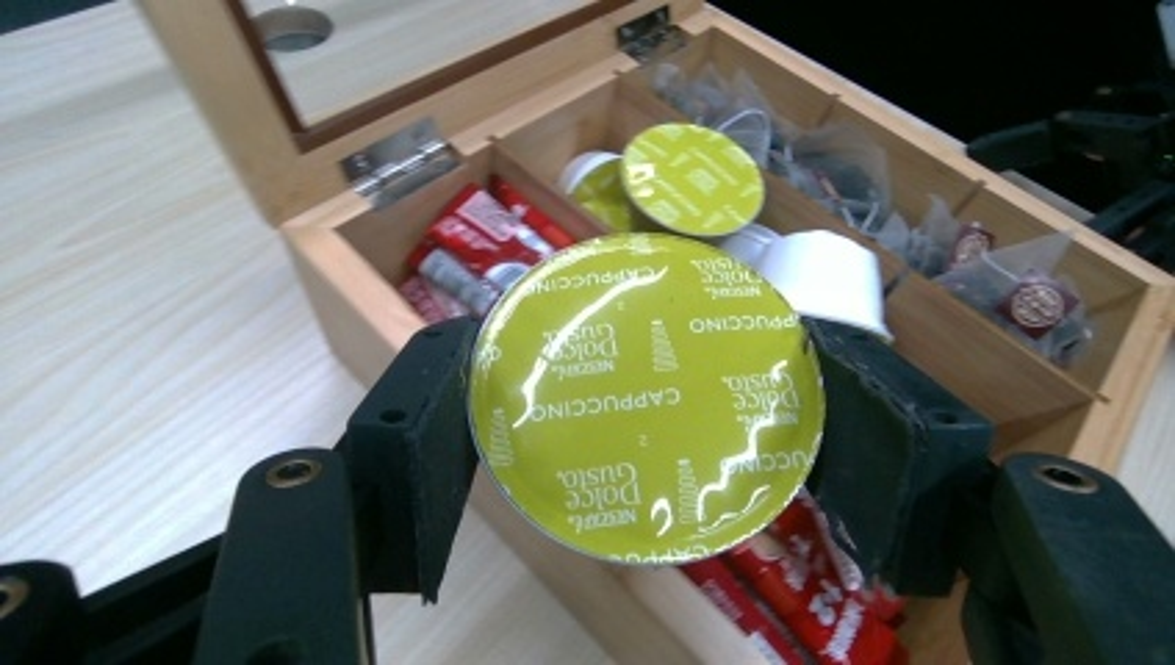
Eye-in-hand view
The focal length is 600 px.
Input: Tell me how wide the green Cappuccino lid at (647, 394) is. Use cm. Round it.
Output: 5 centimeters
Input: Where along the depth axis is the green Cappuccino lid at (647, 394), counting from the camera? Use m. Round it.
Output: 0.09 meters
